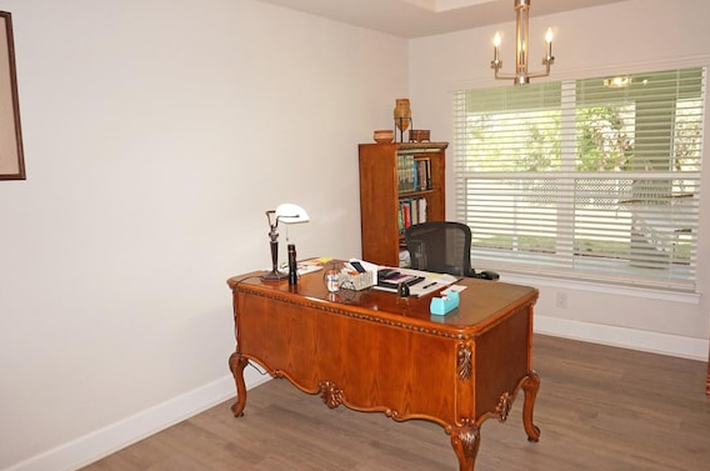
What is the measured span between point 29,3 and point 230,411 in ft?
7.88

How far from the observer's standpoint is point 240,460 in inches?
107

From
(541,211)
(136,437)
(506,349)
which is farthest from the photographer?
(541,211)

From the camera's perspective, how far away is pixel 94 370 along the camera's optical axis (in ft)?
9.17

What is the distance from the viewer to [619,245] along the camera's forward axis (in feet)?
13.0

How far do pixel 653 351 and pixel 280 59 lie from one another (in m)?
3.43

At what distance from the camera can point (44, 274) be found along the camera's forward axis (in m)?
2.56

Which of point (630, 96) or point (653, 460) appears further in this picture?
point (630, 96)

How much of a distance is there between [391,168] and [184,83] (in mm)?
1678

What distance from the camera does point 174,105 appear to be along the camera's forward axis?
302cm

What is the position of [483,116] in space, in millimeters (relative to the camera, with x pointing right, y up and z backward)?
(1116, 1033, -4510)

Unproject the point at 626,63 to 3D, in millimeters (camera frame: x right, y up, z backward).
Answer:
(1970, 1249, -3712)

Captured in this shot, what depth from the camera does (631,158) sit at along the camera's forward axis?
12.5ft

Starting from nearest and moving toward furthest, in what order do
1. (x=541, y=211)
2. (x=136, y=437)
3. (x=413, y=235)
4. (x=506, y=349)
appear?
(x=506, y=349), (x=136, y=437), (x=413, y=235), (x=541, y=211)

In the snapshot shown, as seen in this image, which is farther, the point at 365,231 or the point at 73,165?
the point at 365,231

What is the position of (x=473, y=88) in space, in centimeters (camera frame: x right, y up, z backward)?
(102, 127, -445)

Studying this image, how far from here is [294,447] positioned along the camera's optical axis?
2.82 meters

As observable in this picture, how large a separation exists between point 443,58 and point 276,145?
1.89m

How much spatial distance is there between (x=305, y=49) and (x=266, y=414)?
2482 mm

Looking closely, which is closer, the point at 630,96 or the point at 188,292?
the point at 188,292

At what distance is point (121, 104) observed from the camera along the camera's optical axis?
2.78 m

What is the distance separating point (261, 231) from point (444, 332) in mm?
1792

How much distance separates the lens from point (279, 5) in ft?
11.6
